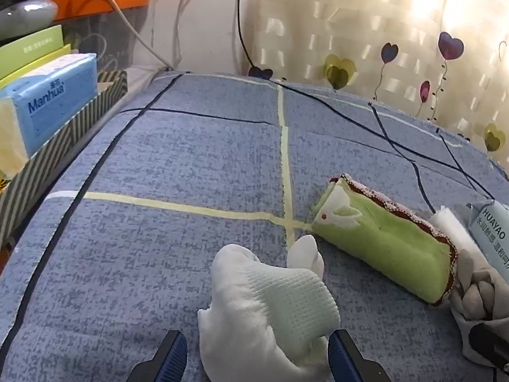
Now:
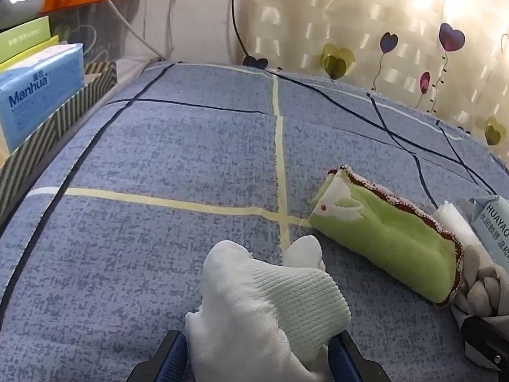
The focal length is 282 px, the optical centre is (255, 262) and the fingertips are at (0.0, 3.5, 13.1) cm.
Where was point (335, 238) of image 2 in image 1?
[335, 243]
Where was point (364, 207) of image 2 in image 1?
[362, 214]
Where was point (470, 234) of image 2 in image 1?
[466, 238]
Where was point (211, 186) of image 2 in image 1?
[221, 193]
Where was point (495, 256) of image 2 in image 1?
[490, 258]
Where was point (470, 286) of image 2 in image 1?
[466, 289]
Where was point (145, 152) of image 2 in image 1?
[159, 160]
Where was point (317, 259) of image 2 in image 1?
[314, 261]
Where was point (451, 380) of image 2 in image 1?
[446, 373]
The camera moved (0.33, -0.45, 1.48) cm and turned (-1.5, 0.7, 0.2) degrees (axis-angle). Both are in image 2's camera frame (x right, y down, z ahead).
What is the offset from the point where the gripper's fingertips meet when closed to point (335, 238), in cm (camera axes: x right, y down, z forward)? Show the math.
Same point in image 1: (335, 243)
Lens distortion: small
With the camera's turn undone = (335, 243) rotated by (1.5, -0.7, -0.2) degrees = (331, 235)
Parallax in x = 331 - 335 = -4 px, too small to triangulate
Estimated depth ≈ 16.9 cm
Right of the camera = (x - centre x) * depth / focal length = (335 - 255) * 16.9 / 282 = 4.8 cm
Down from the camera = (y - centre y) * depth / focal length = (238 - 262) * 16.9 / 282 = -1.4 cm
Offset = (right, down, depth) - fingertips = (4.8, -1.4, 16.9) - (0.0, 3.5, 13.1) = (4.8, -4.9, 3.8) cm
Between the fingers? no
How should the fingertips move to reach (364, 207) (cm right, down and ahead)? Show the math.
Same point in image 1: (362, 214)
Lens distortion: small
With the camera's turn undone = (362, 214) rotated by (1.5, -0.7, -0.2) degrees = (358, 206)
Parallax in x = 358 - 364 = -6 px, too small to triangulate
Estimated depth ≈ 16.6 cm
Right of the camera ≈ 6.8 cm
Down from the camera ≈ -3.5 cm
Offset = (right, down, depth) - fingertips = (6.8, -3.5, 16.6) - (0.0, 3.5, 13.1) = (6.8, -7.0, 3.5) cm
Between the fingers? no
